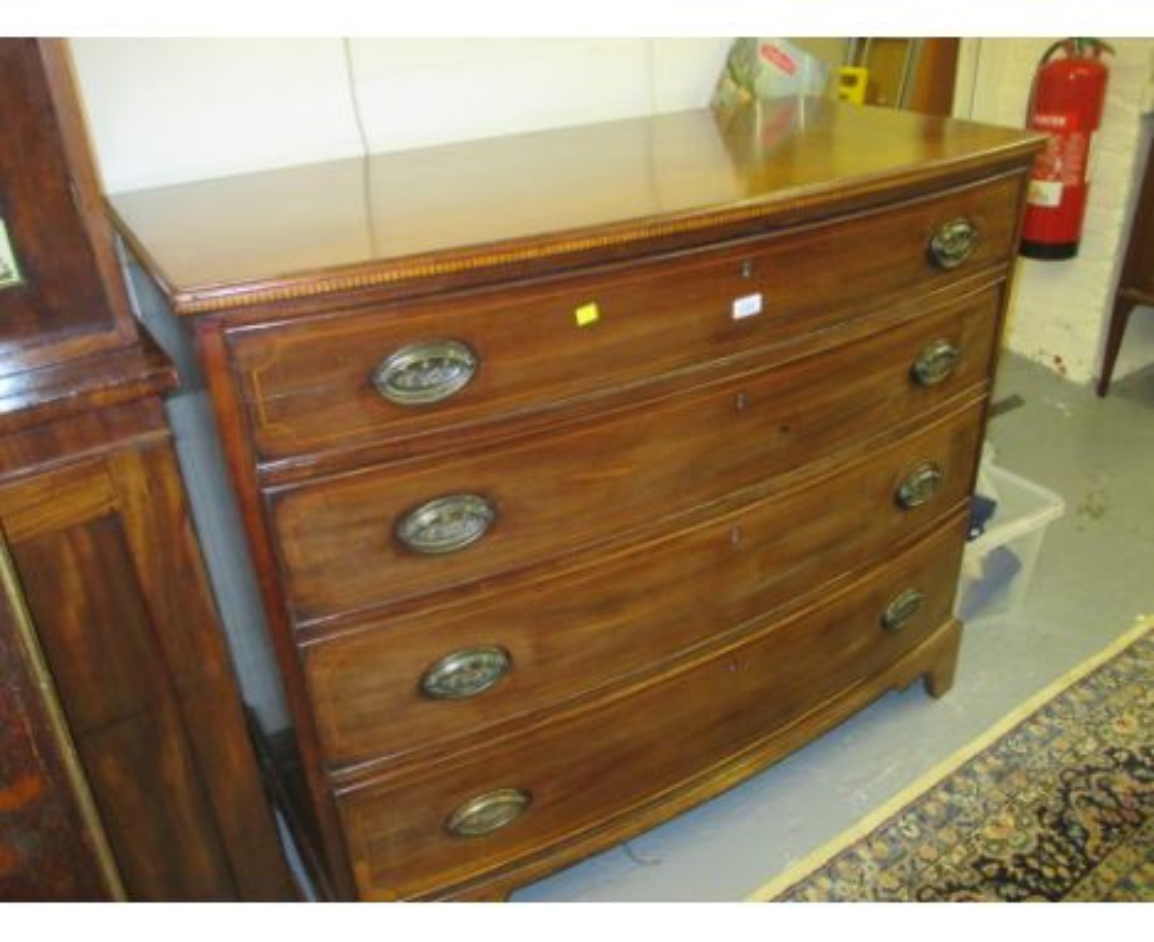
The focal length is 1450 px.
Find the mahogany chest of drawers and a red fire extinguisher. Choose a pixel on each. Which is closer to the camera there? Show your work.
Mahogany chest of drawers: pixel (593, 457), depth ≈ 178.3 cm
Red fire extinguisher: pixel (1066, 146), depth ≈ 336.9 cm
Depths: 178.3 < 336.9
Closer to the camera: mahogany chest of drawers
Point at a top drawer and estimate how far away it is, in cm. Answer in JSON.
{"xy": [593, 324], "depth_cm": 170.5}
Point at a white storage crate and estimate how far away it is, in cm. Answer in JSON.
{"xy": [1004, 543], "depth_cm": 264.5}
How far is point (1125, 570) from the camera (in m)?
2.85
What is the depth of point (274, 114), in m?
2.02
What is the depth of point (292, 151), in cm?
204.4
